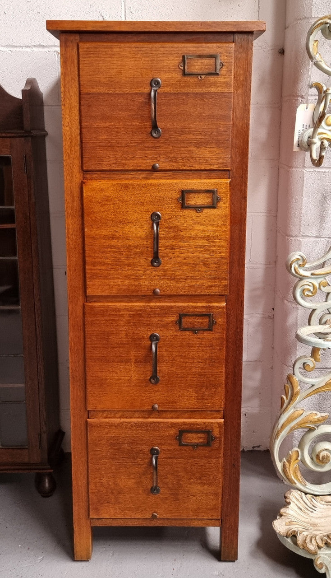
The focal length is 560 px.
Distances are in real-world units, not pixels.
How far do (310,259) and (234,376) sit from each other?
642 mm

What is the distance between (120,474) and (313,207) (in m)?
1.13

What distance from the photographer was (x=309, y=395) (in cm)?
184

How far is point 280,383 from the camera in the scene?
7.32 ft

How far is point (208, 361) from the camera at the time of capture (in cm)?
164

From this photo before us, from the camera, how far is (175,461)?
171cm

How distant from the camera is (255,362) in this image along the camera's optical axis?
91.4 inches

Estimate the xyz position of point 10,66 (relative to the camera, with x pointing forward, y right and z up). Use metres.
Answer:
(2.05, -0.57, 0.81)

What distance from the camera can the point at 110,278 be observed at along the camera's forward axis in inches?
62.6

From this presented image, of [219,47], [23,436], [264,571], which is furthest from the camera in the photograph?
[23,436]

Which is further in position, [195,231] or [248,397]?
[248,397]

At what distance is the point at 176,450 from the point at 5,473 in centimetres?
93

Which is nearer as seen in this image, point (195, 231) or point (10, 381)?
point (195, 231)

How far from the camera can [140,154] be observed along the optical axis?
1.52m

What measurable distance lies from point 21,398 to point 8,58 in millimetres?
1241

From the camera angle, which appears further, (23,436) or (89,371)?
(23,436)

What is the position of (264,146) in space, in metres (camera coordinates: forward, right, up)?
(2.14, 0.38, 0.54)

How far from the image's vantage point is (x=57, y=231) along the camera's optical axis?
219 cm

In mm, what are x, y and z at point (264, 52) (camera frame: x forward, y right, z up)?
(2059, 361, 865)

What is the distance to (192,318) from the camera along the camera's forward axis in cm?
162

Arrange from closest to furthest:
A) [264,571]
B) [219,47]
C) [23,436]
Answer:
[219,47], [264,571], [23,436]

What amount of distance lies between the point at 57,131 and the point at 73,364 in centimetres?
94

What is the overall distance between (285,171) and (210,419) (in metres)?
0.97
